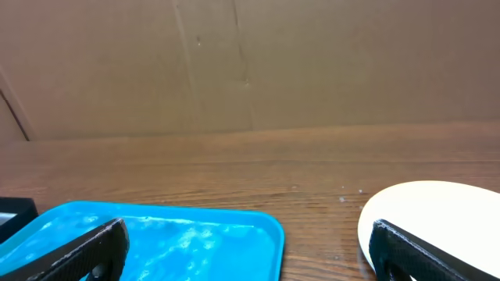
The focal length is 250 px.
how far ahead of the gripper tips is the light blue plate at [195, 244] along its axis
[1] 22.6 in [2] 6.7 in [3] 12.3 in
[2]
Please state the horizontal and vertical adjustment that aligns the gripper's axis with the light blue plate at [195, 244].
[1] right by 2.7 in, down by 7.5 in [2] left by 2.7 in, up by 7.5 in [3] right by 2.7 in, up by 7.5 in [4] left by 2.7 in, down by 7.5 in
[4]
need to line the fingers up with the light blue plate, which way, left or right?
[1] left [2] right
[1]
